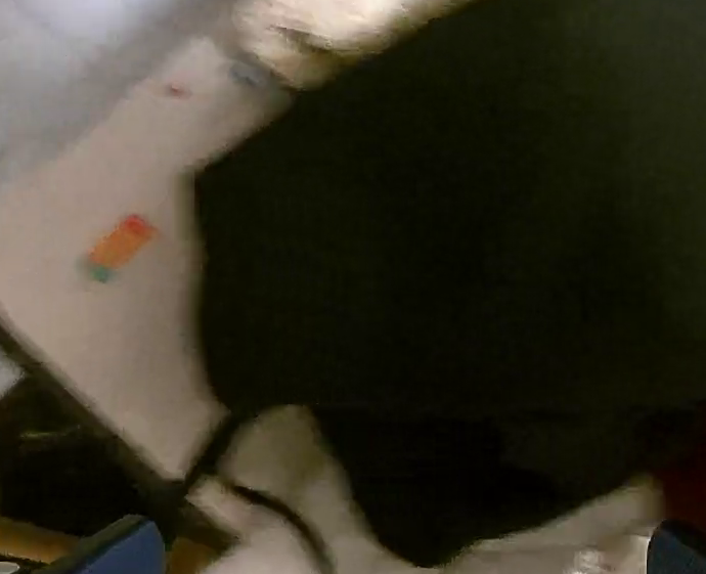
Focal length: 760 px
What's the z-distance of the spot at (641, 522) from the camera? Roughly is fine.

Approx. 27 cm.

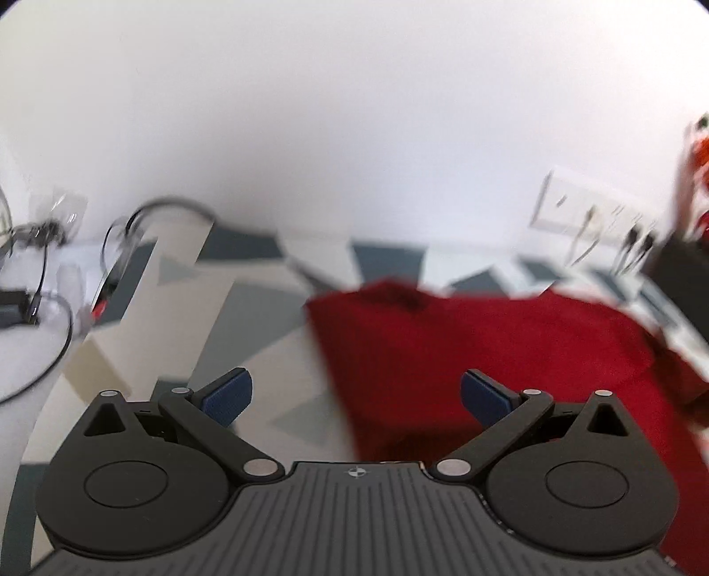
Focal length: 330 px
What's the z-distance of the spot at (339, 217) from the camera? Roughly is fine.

Approx. 43 cm.

